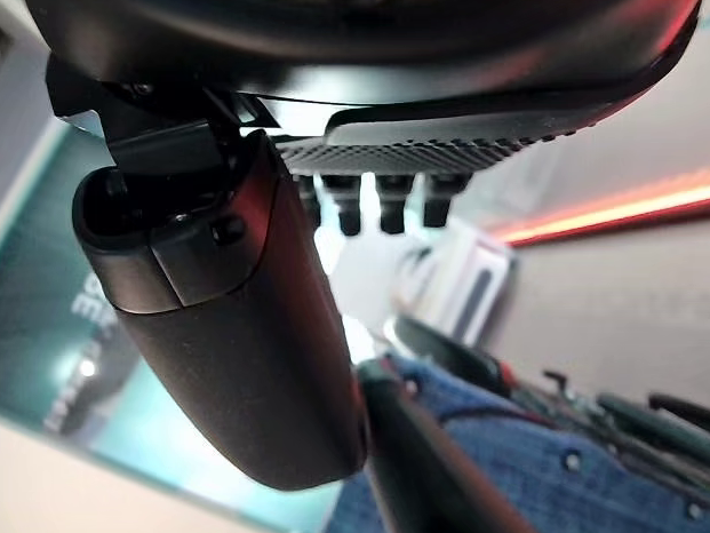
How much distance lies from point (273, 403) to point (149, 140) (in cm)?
5.1

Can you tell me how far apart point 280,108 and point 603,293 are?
1164mm

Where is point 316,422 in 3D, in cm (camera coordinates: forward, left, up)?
(7.1, 0.8, -3.3)

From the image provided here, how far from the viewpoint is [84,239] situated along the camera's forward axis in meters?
0.053

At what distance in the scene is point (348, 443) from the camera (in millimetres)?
75

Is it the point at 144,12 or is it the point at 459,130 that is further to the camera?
the point at 459,130

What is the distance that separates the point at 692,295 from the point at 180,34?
103.8 cm

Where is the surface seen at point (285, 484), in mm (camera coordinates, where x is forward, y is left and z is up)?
(81, 17, -52)

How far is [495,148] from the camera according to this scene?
0.256ft

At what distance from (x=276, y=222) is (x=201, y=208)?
0.039 feet

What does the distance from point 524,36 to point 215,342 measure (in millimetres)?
67

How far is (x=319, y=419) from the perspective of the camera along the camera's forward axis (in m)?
0.071

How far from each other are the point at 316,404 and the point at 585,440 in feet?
0.891

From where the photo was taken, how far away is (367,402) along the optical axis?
0.268 ft

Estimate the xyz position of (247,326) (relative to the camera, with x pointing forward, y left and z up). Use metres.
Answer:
(0.061, 0.019, -0.011)

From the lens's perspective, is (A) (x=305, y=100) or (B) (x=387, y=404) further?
(B) (x=387, y=404)

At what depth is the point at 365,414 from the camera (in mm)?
80

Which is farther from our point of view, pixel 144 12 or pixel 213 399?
pixel 213 399

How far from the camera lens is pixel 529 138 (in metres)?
0.071

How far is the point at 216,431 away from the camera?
73 mm

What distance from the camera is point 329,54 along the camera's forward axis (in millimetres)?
47
